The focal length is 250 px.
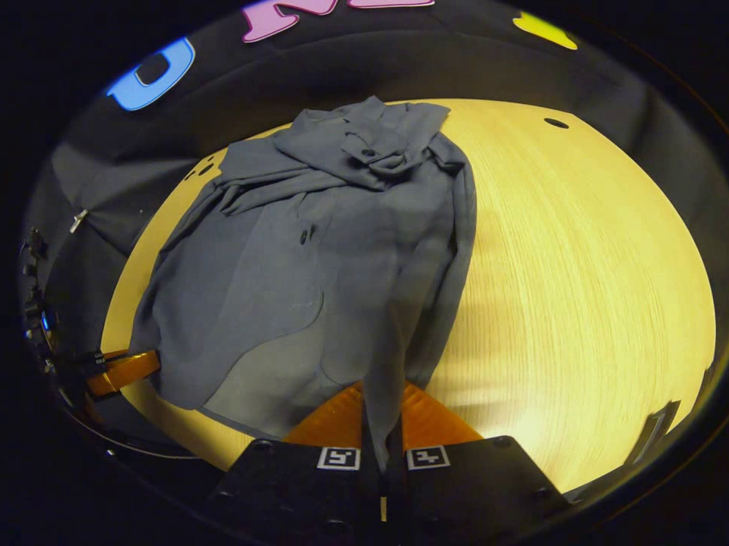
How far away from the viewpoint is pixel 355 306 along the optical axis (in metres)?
0.168

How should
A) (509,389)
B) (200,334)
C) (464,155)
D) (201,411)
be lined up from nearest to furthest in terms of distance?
(509,389) → (201,411) → (200,334) → (464,155)

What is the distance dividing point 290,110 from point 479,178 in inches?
20.21

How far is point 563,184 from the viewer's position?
0.197 m

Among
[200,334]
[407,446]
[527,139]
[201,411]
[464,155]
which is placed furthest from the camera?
[527,139]

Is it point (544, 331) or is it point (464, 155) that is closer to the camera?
point (544, 331)

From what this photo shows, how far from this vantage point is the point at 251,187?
302mm

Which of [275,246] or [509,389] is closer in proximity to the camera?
[509,389]

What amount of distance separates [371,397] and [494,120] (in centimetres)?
49.0

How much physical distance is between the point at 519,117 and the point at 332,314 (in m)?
0.515

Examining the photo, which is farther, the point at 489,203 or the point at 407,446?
the point at 489,203

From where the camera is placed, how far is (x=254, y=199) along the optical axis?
0.290 m

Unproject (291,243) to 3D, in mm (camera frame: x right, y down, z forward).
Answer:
(-70, -33, 227)

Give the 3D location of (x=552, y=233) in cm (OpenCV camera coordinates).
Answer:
(16.9, -4.2, 17.1)

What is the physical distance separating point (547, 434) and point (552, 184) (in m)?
0.280

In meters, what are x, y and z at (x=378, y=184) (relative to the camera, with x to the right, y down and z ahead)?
(0.014, -0.104, 0.237)

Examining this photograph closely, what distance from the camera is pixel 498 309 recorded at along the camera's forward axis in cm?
15.3

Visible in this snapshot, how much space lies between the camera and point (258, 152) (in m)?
0.342

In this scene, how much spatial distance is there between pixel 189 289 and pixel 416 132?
36.3cm

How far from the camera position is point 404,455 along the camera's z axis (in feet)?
0.201

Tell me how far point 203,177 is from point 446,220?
0.601 m

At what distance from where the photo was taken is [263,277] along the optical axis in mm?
214

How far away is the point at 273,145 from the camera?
0.362 metres
